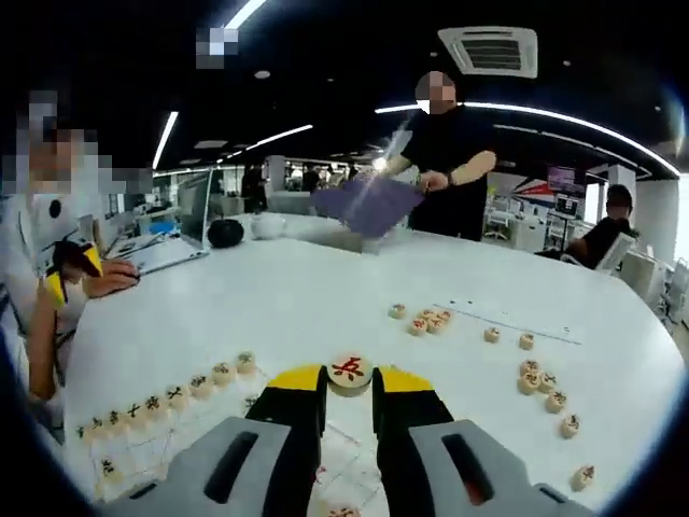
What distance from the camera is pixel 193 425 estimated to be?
0.418ft

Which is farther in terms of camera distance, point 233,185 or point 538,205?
point 233,185

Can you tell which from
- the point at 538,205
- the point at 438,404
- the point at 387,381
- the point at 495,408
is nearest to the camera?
the point at 438,404

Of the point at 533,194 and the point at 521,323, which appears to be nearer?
the point at 521,323

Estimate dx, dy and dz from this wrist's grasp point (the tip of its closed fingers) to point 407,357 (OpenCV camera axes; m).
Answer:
(0.058, 0.058, 0.117)

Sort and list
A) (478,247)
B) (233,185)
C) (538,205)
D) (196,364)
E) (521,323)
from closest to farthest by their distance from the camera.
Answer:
(196,364) → (521,323) → (478,247) → (538,205) → (233,185)

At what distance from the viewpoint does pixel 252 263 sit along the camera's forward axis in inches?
21.73

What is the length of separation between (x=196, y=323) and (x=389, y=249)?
55.6cm

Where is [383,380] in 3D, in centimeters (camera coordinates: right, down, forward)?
(1.6, 5.4, 9.2)

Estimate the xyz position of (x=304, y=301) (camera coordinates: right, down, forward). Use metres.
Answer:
(-0.074, 0.068, 0.374)

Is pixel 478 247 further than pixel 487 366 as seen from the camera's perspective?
Yes

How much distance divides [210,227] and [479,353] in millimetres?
811

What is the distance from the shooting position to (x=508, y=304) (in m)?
0.34

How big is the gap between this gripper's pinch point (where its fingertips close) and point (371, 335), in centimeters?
16.6

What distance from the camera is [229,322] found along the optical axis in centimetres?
29.8

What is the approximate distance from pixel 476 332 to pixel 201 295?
476 mm

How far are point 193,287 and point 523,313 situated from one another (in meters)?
0.65

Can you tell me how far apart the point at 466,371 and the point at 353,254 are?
45.7cm

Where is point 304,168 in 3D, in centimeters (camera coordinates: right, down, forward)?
(-102.9, -215.3, 493.5)

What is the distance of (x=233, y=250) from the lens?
0.66 metres

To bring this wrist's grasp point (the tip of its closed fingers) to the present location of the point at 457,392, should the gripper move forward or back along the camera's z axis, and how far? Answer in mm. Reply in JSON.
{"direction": "forward", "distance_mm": 56}

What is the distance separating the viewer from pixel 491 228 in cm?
387.6

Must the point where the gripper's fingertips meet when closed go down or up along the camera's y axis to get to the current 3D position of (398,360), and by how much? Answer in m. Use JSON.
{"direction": "down", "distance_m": 0.059}

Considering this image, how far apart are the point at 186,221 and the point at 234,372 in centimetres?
75.4

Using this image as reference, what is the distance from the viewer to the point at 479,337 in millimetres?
266

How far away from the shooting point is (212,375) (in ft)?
0.61

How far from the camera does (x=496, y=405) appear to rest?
155 mm
